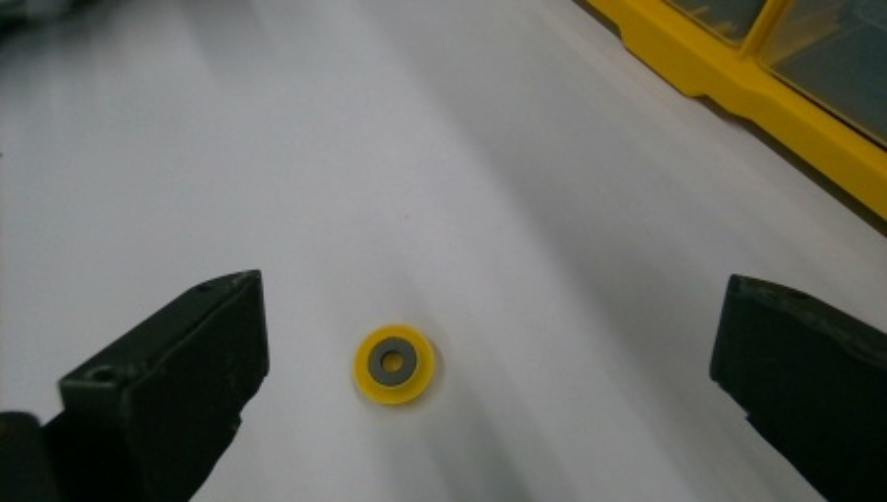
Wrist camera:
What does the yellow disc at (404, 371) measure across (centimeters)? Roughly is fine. ~3 cm.
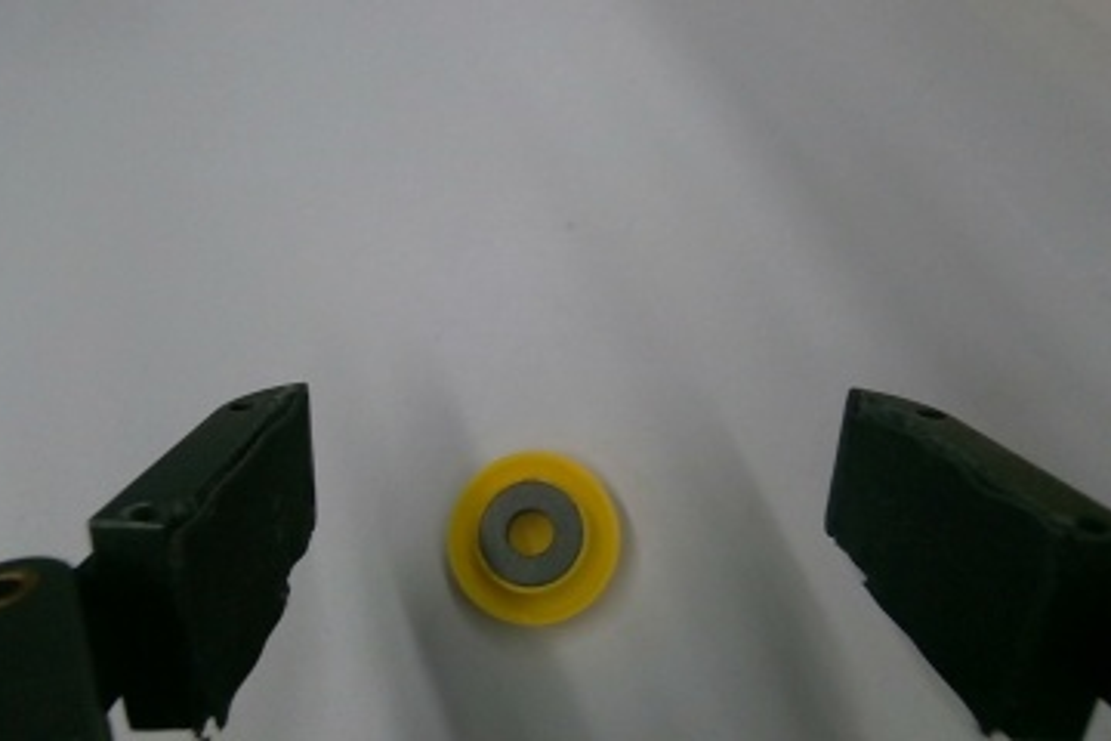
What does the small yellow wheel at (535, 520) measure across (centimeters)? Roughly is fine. ~3 cm.
